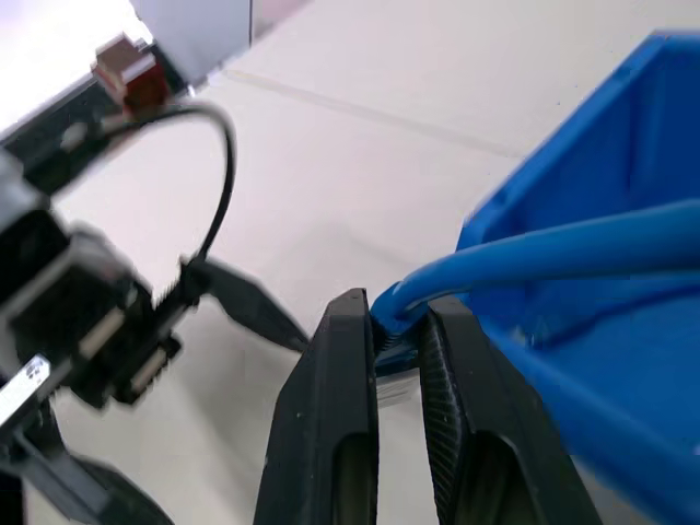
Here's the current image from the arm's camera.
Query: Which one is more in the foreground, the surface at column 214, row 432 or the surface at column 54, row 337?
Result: the surface at column 54, row 337
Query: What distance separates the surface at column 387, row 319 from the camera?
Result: 8.0 centimetres
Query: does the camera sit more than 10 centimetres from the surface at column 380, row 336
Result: no
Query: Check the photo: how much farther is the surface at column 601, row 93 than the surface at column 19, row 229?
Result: 3.6 centimetres
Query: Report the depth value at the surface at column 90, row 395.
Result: 17.8 centimetres
